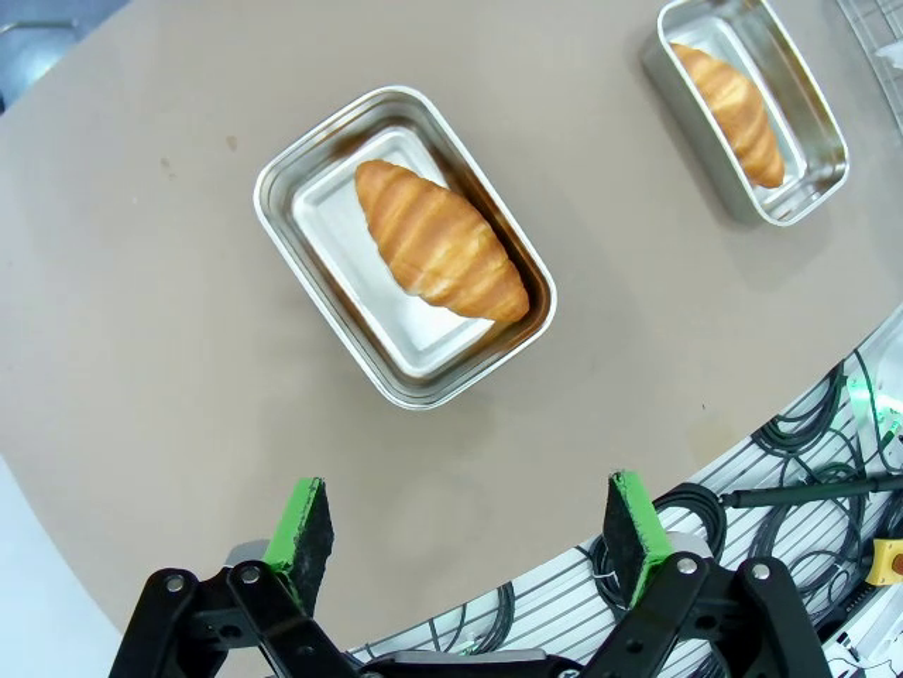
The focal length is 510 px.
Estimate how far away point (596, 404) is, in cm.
37.9
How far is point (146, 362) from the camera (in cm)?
35.6
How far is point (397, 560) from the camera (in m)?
0.39
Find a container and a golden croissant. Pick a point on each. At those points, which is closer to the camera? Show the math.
Container: at (421, 353), depth ≈ 36.5 cm
Golden croissant: at (438, 243), depth ≈ 31.0 cm
Comparison: 31.0 < 36.5
Answer: golden croissant
